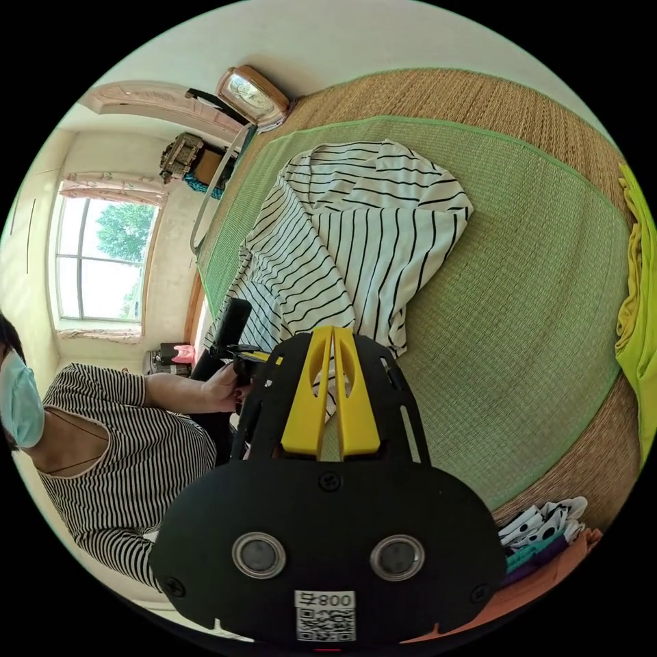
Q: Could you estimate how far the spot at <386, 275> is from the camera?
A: 232 millimeters.
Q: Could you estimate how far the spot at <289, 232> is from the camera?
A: 378 millimeters.
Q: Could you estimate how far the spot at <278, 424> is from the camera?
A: 64 millimeters.
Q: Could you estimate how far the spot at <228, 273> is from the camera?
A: 635 millimeters.
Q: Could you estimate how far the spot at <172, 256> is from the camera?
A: 2275 millimeters.
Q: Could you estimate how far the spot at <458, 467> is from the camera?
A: 168 millimeters.
